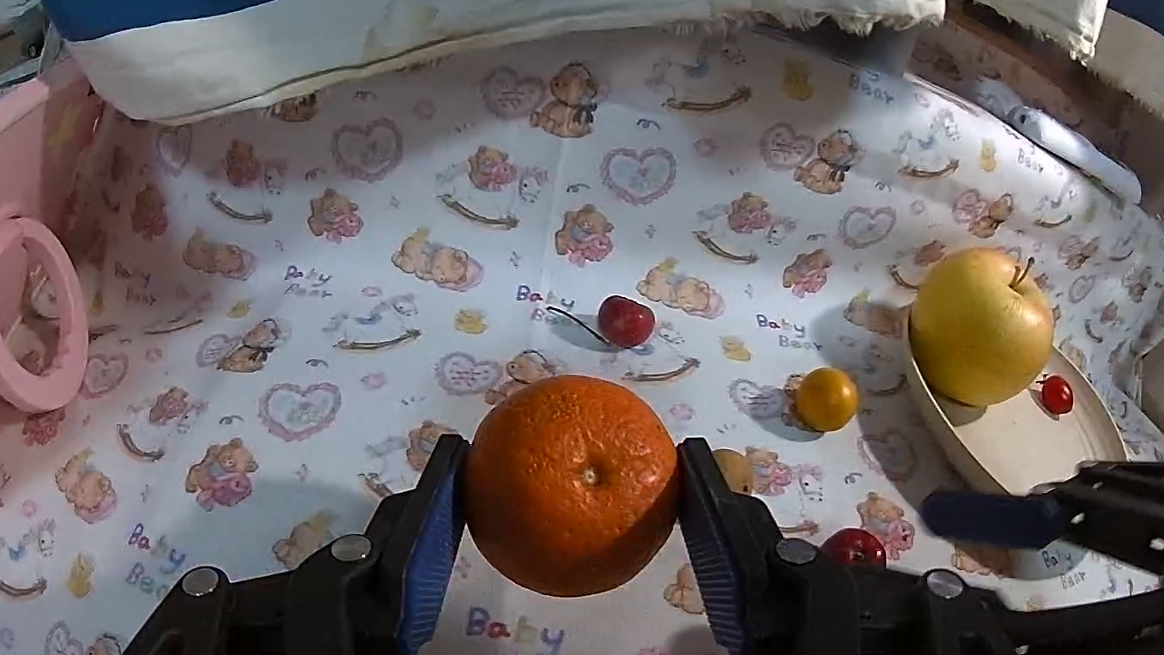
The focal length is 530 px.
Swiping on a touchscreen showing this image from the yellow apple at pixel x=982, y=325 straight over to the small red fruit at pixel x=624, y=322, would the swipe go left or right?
left

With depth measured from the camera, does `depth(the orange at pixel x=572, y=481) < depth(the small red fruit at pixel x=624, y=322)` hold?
yes

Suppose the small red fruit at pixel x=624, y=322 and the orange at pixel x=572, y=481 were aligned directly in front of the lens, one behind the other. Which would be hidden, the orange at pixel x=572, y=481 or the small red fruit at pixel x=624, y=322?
the small red fruit

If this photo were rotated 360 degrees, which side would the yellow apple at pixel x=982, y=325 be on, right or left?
right

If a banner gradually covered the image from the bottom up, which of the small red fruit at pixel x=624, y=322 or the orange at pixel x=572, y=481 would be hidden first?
the orange

